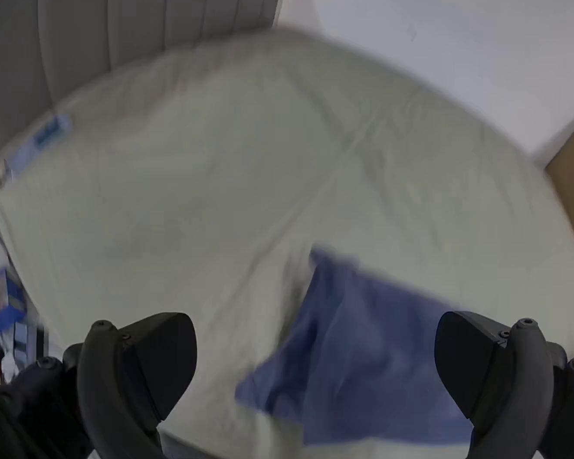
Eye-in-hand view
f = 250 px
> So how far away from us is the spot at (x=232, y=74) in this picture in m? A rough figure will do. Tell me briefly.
0.45m or so.
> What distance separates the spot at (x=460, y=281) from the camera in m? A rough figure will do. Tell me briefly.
Close to 0.28m.
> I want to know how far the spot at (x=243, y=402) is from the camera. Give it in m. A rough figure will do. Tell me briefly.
Close to 0.18m.
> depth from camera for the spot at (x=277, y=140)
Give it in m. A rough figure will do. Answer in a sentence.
It's 0.36m away.
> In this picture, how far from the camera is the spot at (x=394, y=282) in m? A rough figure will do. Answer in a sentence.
It's roughly 0.27m from the lens.
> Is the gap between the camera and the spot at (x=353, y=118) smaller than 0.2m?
No
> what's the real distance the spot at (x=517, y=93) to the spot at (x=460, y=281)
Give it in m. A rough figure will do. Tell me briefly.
Looks like 1.01m.
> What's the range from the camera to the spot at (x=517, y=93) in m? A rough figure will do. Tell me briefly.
0.60m from the camera.
